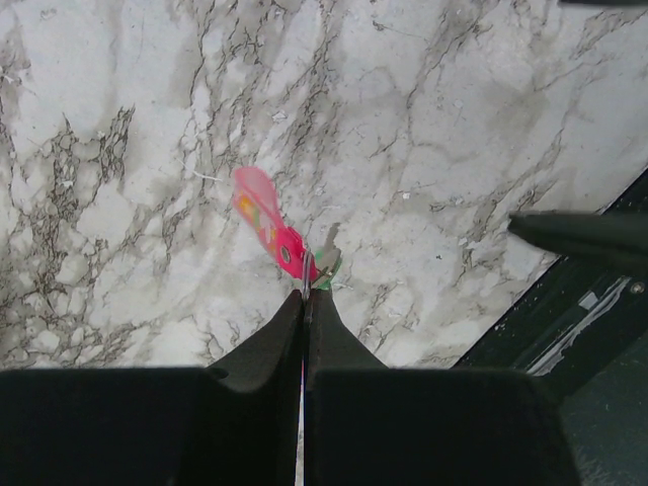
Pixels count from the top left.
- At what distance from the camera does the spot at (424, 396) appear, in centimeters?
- 3.2 cm
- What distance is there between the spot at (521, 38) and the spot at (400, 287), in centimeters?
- 22.2 cm
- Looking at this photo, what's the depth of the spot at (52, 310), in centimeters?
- 38.6 cm
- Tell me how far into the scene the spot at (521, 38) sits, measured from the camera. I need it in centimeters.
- 29.2 cm
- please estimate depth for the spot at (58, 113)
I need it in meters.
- 0.316 m
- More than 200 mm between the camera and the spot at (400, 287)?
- yes
